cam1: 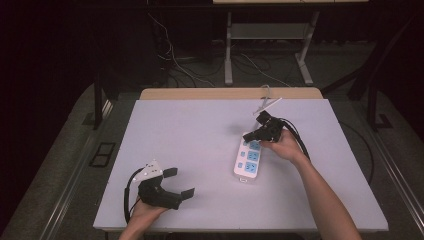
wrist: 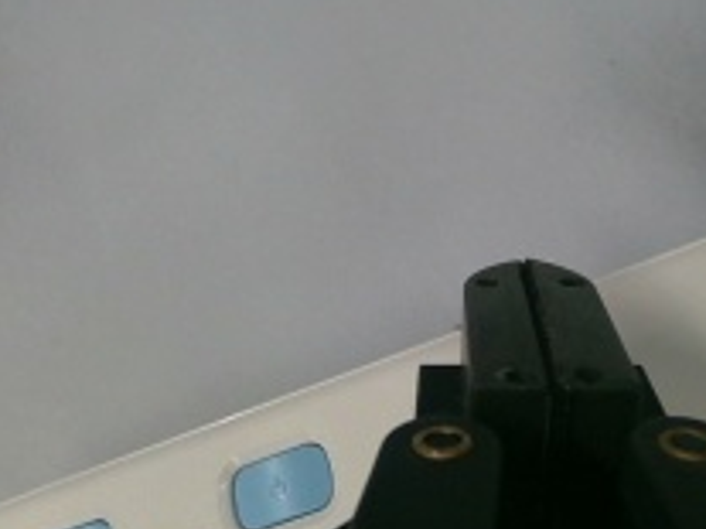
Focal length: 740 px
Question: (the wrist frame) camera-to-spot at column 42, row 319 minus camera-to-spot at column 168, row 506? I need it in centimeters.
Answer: around 6.8 cm

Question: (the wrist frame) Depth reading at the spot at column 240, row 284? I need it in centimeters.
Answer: around 18.2 cm

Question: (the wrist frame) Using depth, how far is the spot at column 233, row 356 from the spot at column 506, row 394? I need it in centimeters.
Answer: around 11.1 cm

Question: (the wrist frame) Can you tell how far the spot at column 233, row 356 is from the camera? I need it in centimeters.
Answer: around 17.5 cm

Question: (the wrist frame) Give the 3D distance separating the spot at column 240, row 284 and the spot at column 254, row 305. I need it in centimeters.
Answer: around 0.7 cm

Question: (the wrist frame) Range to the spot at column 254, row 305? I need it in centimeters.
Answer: around 17.8 cm

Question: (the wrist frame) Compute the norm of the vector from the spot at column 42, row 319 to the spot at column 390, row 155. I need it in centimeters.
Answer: around 10.0 cm

